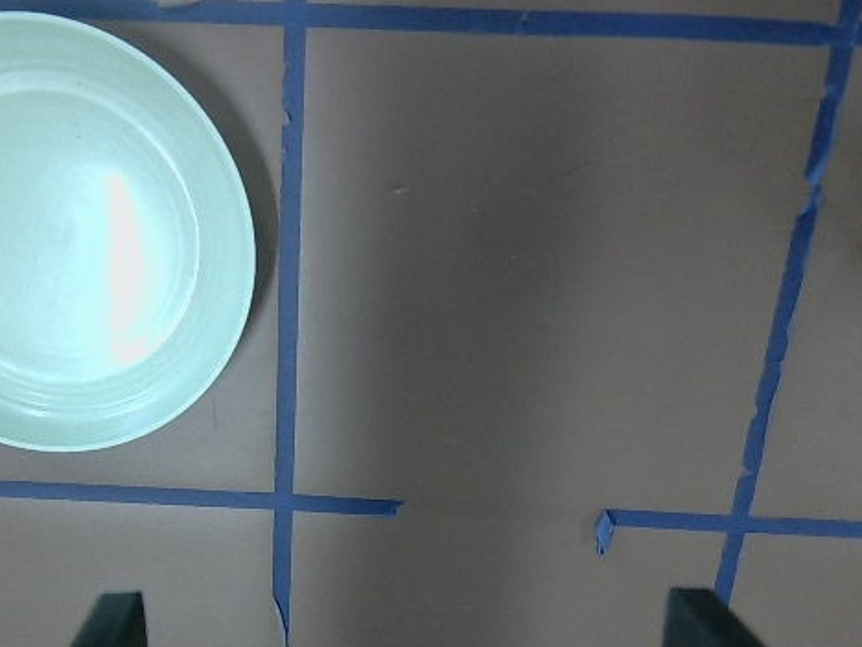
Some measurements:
Before grasping, in my camera's picture, do I need to go up or down to point straight at the plate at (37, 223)?

up

If the end effector travels 0.38m straight along where it's pointed, does it stop short of the plate?

no

distance left right from fingers to the plate?

left by 0.158m

